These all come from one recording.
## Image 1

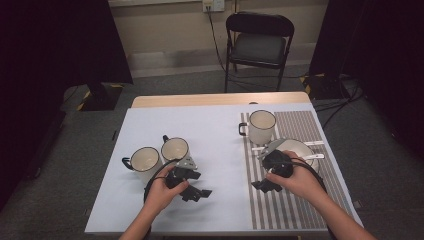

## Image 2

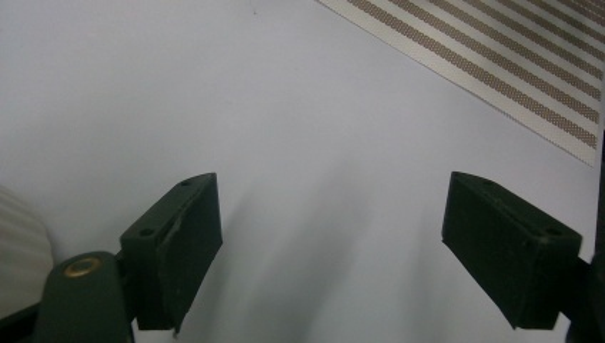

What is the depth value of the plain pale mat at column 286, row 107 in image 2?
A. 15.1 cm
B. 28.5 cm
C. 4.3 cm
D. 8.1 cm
A
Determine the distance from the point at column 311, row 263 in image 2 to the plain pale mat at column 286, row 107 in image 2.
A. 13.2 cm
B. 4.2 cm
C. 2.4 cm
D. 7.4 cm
D
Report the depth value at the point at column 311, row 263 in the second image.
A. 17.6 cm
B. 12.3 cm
B
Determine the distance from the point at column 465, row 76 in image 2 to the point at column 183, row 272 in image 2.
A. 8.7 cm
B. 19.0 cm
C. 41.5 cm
B
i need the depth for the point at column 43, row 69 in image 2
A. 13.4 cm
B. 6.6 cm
A
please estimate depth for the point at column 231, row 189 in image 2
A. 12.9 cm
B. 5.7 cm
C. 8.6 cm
A
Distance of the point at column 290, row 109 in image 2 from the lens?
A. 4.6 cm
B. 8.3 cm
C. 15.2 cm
C
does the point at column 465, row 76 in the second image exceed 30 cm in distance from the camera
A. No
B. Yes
A
